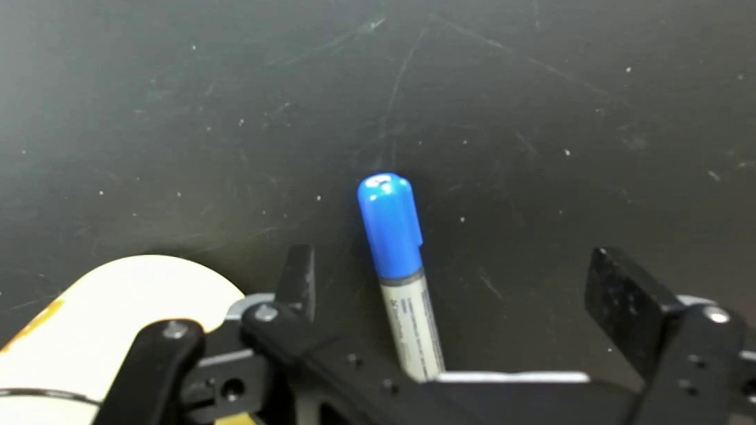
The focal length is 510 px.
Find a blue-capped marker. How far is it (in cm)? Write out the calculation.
Location: (385, 189)
Edges: (380, 282), (423, 272)
Apparent size = sqrt((423 - 380)**2 + (282 - 272)**2) = 44 px
Real size ~ 1.7 cm
Distance from the camera = focal length * real size / apparent size = 510 * 1.7 / 44 = 19.7 cm
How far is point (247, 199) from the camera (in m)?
0.197
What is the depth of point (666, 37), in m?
0.181
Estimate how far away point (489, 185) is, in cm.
19.8
